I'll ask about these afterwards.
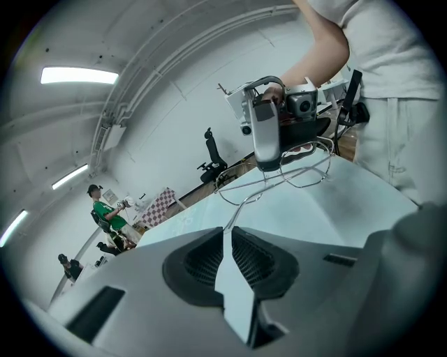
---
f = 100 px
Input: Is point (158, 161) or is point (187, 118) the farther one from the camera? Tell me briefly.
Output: Probably point (158, 161).
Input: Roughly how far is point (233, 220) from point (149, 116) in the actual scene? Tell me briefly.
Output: About 11.3 feet.
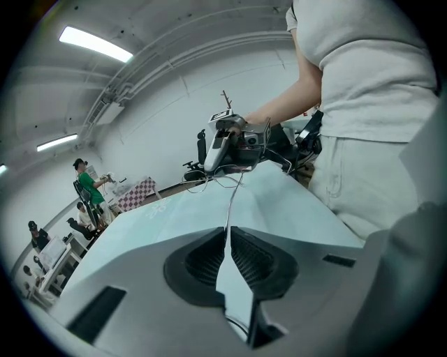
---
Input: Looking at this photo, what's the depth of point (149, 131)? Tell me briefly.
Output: 8.1 feet from the camera.
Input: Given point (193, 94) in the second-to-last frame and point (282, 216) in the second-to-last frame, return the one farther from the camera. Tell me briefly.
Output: Point (193, 94) in the second-to-last frame lies farther out.
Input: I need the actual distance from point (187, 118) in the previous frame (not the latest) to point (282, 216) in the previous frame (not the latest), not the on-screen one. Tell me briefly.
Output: I get 9.5 feet.
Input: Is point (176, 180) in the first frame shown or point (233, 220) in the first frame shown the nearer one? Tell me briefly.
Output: Point (233, 220) in the first frame shown is nearer.
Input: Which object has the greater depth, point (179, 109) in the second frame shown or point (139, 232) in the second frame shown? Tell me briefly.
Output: point (179, 109) in the second frame shown
